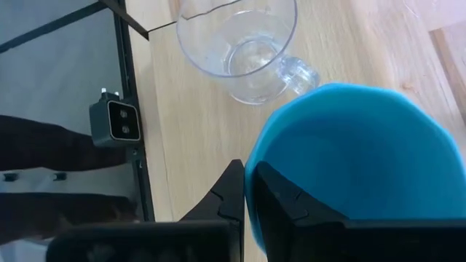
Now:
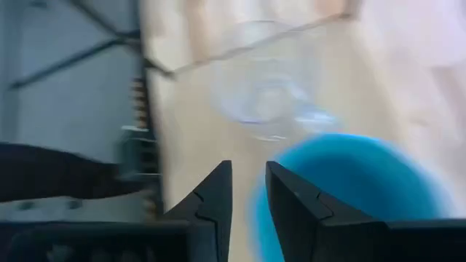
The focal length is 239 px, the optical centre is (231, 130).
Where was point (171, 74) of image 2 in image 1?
[147, 35]
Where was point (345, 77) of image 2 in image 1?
[335, 37]
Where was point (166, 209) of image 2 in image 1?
[146, 177]
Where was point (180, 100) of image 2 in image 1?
[158, 62]
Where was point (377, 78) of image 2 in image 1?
[368, 39]
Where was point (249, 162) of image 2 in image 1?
[229, 126]
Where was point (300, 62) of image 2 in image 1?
[286, 18]
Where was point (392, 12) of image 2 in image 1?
out of view
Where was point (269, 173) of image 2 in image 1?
on the gripper
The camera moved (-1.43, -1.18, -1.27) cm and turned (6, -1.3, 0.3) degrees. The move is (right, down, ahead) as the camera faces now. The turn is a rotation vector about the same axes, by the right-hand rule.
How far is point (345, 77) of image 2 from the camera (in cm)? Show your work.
Same point in image 1: (335, 37)
Lens distortion: small
Corrected for the turn = (335, 37) rotated by (-6, 1.3, -0.3) degrees = (337, 63)
Parallax in y = 63 − 77 = -14 px
Pixels from centre = 63 − 130 = -67 px
Depth = (focal length × move down − pixels from centre × move ahead) / parallax = (239 × (-1.18) − (-67) × (-1.27)) / (-14) = (-282.02 − 85.09) / (-14) = -367.11 / (-14) = 26.2 cm
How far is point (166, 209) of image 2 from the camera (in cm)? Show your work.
Same point in image 1: (146, 177)
Lens distortion: small
Corrected for the turn = (146, 177) rotated by (-6, 1.3, -0.3) degrees = (150, 204)
Parallax in x = 150 − 166 = -16 px
Pixels from centre = 150 − 231 = -81 px
Depth = (focal length × move right − pixels from centre × move ahead) / parallax = (239 × (-1.43) − (-81) × (-1.27)) / (-16) = (-341.77 − 102.87) / (-16) = -444.64 / (-16) = 27.8 cm
